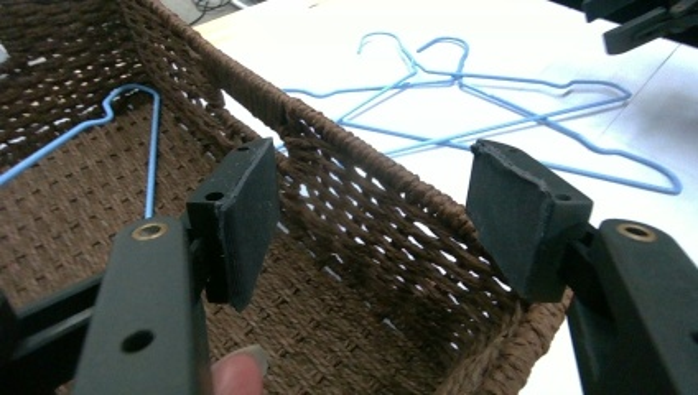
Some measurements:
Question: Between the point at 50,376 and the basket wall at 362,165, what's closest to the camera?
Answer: The point at 50,376

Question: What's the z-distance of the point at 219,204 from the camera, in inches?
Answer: 3.0 in

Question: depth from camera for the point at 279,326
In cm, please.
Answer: 21.8 cm

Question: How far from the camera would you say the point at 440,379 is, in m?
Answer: 0.201 m

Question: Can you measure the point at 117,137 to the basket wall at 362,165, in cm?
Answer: 26.3 cm

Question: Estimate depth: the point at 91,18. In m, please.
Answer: 0.290 m

